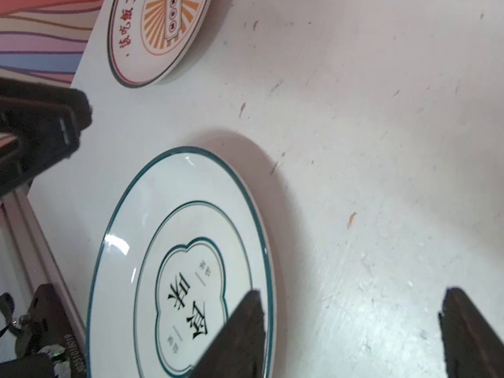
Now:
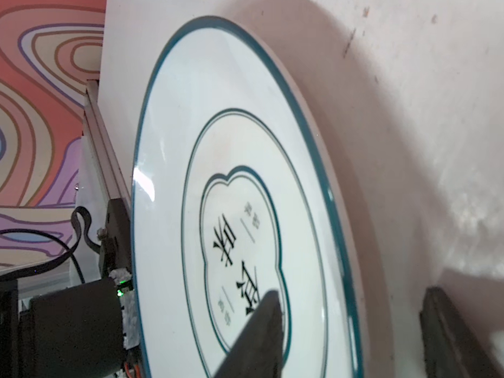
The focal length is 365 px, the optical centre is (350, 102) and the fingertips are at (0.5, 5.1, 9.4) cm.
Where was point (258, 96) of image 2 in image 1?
[217, 192]
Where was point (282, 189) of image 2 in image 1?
[230, 249]
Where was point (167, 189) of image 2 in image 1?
[128, 261]
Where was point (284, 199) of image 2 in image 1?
[231, 255]
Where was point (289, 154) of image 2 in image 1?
[237, 226]
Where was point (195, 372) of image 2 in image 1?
out of view
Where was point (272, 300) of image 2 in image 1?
[252, 299]
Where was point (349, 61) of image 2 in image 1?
[273, 177]
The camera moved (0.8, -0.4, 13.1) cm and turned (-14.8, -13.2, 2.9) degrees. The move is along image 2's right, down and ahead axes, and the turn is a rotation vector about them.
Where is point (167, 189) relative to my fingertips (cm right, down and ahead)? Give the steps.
Same point in image 1: (128, 261)
Lens distortion: small
Without the rotation = (128, 261) rotated by (14.8, 13.2, -2.9) degrees = (246, 155)
Shift in x = 246 − 167 = 79 px
Pixels from centre = 246 − 350 = -104 px
Depth = (focal length × move right − pixels from centre × move ahead) / shift = (365 × 0.8 − (-104) × 13.1) / 79 = (292 − (-1362.4)) / 79 = 1654.4 / 79 = 20.9 cm
Right of the camera ≈ -10.5 cm
Down from the camera ≈ 4.7 cm
From the fingertips = (right, down, depth) − fingertips = (-10.5, 4.7, 20.9) − (0.5, 5.1, 9.4) = (-11.0, -0.4, 11.5) cm
Between the fingers? no
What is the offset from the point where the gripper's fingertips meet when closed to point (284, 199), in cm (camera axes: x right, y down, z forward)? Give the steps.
Same point in image 1: (231, 255)
Lens distortion: small, but non-square pixels can throw off triangulation
Depth ≈ 14.0 cm
Right of the camera ≈ -2.5 cm
Down from the camera ≈ 3.5 cm
From the fingertips = (right, down, depth) − fingertips = (-2.5, 3.5, 14.0) − (0.5, 5.1, 9.4) = (-3.0, -1.6, 4.6) cm
Between the fingers? no
